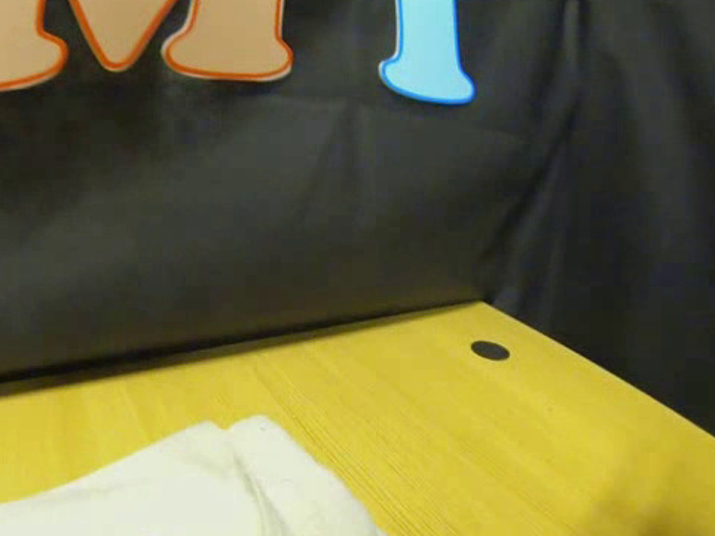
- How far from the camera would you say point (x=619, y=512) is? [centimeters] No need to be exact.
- 28 cm or so.
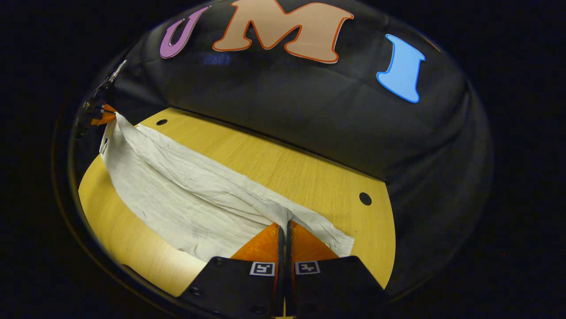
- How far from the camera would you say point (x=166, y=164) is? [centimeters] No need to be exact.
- 27 cm or so.
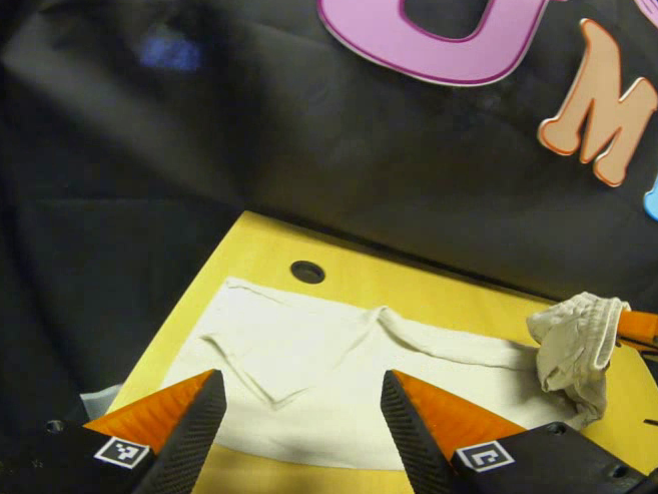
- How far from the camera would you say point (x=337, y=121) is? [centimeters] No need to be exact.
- 40 cm or so.
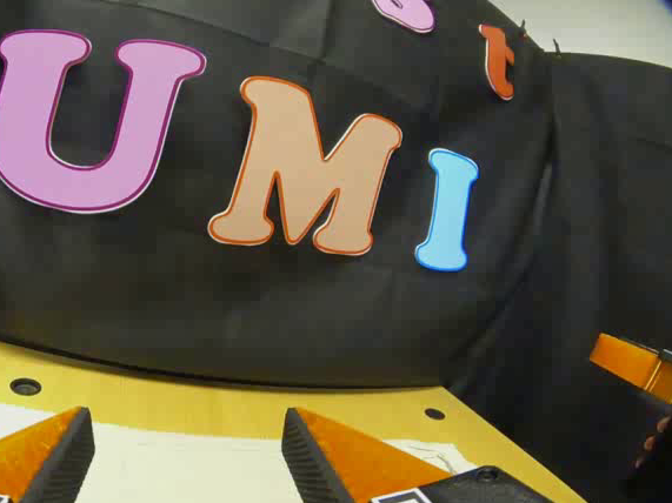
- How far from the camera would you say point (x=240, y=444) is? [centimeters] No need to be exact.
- 51 cm or so.
